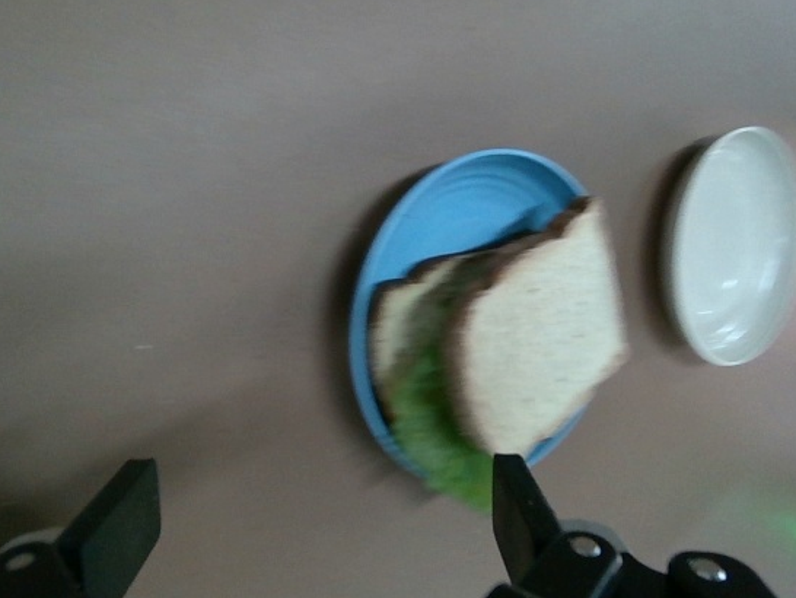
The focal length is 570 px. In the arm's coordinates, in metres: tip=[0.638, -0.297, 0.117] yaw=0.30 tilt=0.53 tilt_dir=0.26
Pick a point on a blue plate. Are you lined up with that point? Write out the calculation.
Blue plate: at (492, 194)
Where the gripper would land: (210, 360)
Error right in the image ≈ 0.178 m
Error up in the image ≈ 0.077 m
Image right, in the arm's axes = (cos(yaw), sin(yaw)) = (cos(0.30), sin(0.30)) = (0.955, 0.296)
Image up, in the arm's axes = (-sin(yaw), cos(yaw)) = (-0.296, 0.955)
Move = error right · image right + error up · image up = 0.178 · (0.955, 0.296) + 0.077 · (-0.296, 0.955) = (0.147, 0.126) m
New position = tip + move = (0.638, -0.297) + (0.147, 0.126) = (0.785, -0.171) m
Distance to move = √(0.147² + 0.126²) = 0.194 m
Lined up (within 0.02 m)? 0.194 ≥ 0.02, so no
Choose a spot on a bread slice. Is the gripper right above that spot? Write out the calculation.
Bread slice: at (537, 337)
Where the gripper would land: (210, 360)
Error right in the image ≈ 0.177 m
Error up in the image ≈ -0.006 m (measured in the arm's xy plane; from this camera angle, the point appears above the landing spot)
Image right, in the arm's axes = (cos(yaw), sin(yaw)) = (cos(0.30), sin(0.30)) = (0.955, 0.296)
Image up, in the arm's axes = (-sin(yaw), cos(yaw)) = (-0.296, 0.955)
Move = error right · image right + error up · image up = 0.177 · (0.955, 0.296) + (-0.006) · (-0.296, 0.955) = (0.171, 0.047) m
New position = tip + move = (0.638, -0.297) + (0.171, 0.047) = (0.809, -0.250) m
Distance to move = √(0.171² + 0.047²) = 0.177 m
Lined up (within 0.02 m)? 0.177 ≥ 0.02, so no
